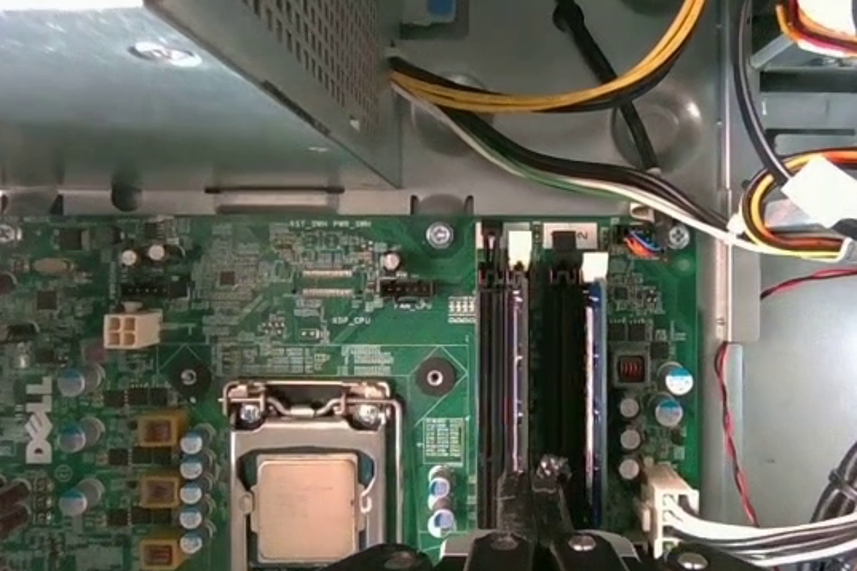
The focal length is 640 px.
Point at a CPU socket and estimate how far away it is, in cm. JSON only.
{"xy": [305, 500], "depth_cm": 18.6}
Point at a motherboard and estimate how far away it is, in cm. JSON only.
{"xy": [222, 326], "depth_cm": 19.2}
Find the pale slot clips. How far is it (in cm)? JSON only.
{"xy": [592, 265], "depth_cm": 17.4}
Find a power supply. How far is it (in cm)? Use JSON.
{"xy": [254, 3], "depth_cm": 7.4}
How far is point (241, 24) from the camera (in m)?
0.070
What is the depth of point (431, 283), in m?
0.191
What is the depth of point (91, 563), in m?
0.191
